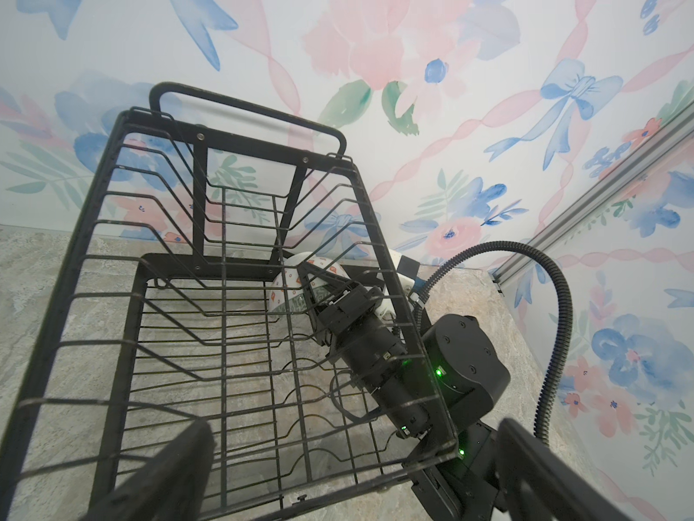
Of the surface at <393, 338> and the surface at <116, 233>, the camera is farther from the surface at <116, 233>.
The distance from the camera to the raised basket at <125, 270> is 411 mm.
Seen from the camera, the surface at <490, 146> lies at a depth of 481 mm.
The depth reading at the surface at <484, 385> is 220 mm.
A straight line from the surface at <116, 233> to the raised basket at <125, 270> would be 70 mm long.
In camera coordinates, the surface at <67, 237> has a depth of 407 mm.
